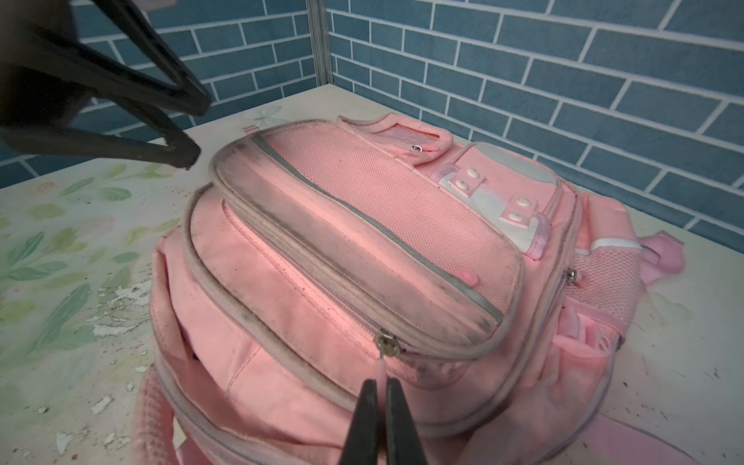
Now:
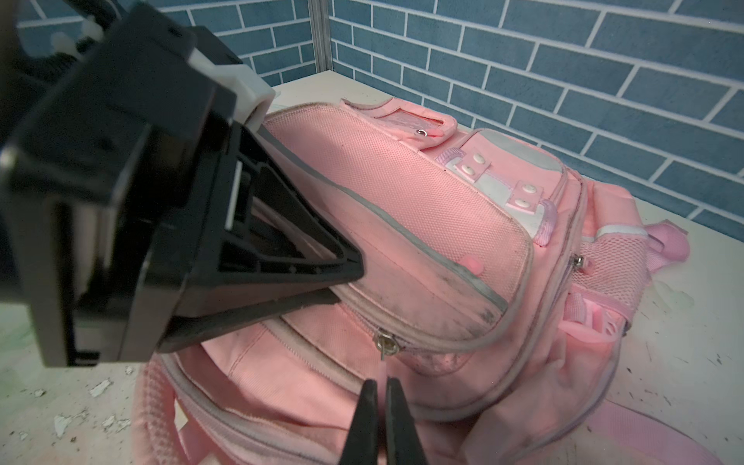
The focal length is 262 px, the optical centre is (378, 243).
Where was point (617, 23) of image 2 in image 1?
[608, 39]
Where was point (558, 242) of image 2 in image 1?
[552, 256]
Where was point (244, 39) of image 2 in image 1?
[246, 56]
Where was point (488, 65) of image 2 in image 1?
[484, 79]
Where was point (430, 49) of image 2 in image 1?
[427, 63]
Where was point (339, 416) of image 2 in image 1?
[334, 432]
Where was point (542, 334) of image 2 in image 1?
[536, 349]
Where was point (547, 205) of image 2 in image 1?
[540, 219]
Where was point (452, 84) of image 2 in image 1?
[449, 97]
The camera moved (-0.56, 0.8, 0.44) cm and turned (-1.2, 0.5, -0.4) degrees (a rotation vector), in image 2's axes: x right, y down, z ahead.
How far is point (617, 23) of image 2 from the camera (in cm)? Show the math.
Same point in image 1: (608, 39)
Lens distortion: small, but non-square pixels can throw off triangulation
Depth ≈ 32.2 cm
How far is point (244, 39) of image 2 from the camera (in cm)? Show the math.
Same point in image 1: (246, 56)
Lens distortion: small, but non-square pixels can throw off triangulation
Depth ≈ 55.4 cm
